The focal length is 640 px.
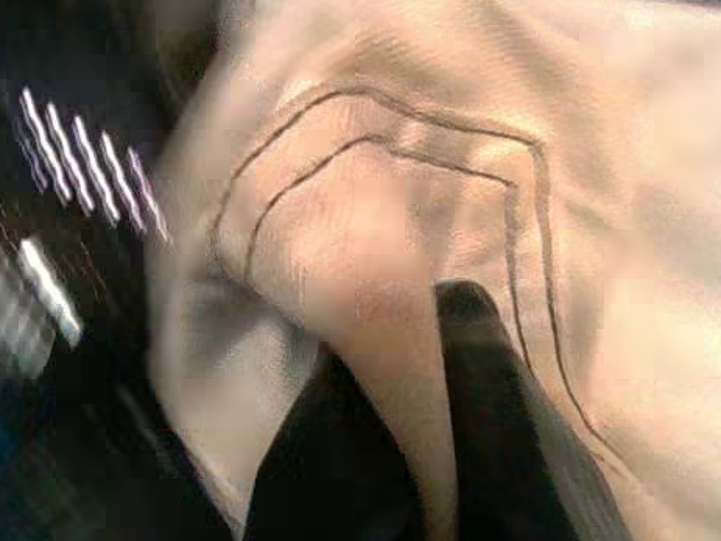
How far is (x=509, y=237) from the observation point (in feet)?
0.330

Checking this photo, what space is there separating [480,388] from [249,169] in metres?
0.038

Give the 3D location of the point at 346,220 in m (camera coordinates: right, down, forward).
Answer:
(-0.001, -0.005, 0.067)

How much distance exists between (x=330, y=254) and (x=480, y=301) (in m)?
0.017

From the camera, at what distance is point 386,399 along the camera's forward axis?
0.201 ft

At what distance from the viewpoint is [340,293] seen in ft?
0.210

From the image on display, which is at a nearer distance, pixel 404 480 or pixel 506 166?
pixel 404 480

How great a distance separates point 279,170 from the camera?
75mm

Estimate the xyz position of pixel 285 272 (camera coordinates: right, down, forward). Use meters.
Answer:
(-0.008, 0.000, 0.067)

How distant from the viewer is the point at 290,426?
0.060m

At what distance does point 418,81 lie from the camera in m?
0.092

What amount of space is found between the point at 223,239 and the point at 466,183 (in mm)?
40

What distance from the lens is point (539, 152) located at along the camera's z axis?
4.03 inches

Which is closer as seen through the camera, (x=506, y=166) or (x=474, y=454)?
(x=474, y=454)

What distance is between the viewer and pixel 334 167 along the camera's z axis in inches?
2.89

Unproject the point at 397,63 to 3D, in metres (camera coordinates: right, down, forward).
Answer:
(0.005, -0.030, 0.090)

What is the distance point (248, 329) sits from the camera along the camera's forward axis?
9.4cm

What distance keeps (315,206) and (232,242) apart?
0.047 feet

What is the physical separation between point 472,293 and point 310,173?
0.023 m

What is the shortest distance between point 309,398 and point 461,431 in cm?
1.5
